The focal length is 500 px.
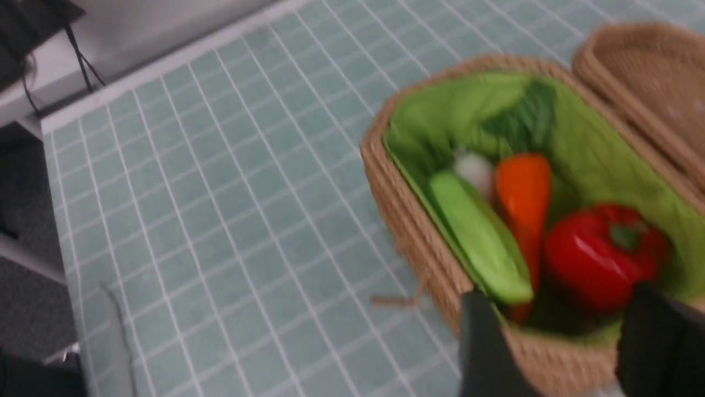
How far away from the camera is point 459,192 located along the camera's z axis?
0.351 meters

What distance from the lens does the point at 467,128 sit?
435mm

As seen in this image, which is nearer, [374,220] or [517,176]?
[517,176]

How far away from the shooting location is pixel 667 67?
0.457 metres

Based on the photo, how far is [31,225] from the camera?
1.566 metres

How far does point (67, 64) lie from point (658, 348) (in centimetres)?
74.9

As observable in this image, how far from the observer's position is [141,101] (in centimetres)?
65.6

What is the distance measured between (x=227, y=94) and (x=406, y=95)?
318 millimetres

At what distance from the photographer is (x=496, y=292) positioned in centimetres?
31.6

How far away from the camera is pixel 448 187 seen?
356mm

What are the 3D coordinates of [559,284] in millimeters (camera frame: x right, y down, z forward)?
(143, 56, 365)

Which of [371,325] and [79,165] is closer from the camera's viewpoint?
[371,325]

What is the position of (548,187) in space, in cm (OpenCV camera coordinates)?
(14.0, -1.5, 37.7)

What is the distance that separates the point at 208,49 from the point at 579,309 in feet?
1.844

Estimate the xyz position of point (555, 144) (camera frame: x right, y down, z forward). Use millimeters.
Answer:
(157, -51, 408)

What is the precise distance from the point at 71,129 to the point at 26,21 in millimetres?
145

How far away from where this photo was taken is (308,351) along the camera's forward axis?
1.441 ft

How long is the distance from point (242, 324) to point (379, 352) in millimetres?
133

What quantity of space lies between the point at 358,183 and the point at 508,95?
17.9cm

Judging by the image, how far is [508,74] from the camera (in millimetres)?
383

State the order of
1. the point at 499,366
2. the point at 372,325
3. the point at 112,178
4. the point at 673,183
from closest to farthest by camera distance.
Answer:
the point at 499,366
the point at 673,183
the point at 372,325
the point at 112,178

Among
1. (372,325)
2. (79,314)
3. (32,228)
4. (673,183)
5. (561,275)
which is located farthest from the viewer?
(32,228)

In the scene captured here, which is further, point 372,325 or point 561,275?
point 372,325
